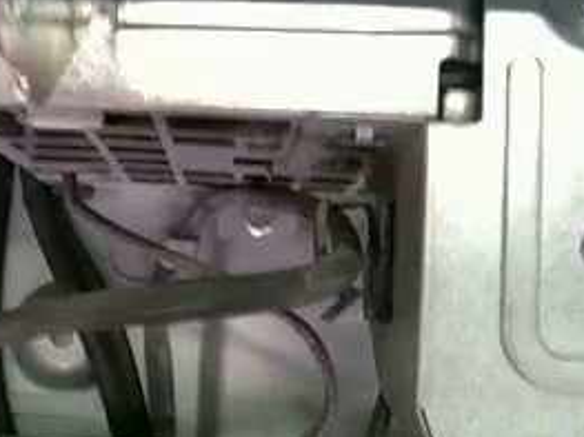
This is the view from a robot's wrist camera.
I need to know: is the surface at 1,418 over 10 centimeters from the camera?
yes

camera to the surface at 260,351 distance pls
21 centimeters

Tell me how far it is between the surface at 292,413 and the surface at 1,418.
7 centimeters

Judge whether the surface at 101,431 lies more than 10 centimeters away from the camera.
yes

